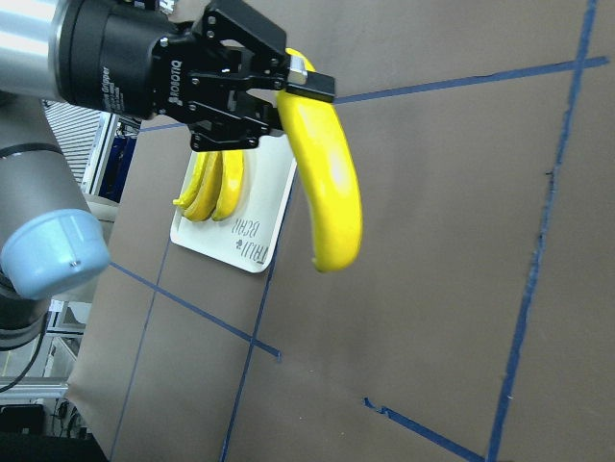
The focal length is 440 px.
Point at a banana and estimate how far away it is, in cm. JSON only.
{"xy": [333, 254], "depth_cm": 36.1}
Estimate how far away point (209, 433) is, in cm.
74.7
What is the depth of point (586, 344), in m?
0.379
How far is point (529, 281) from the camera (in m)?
0.425
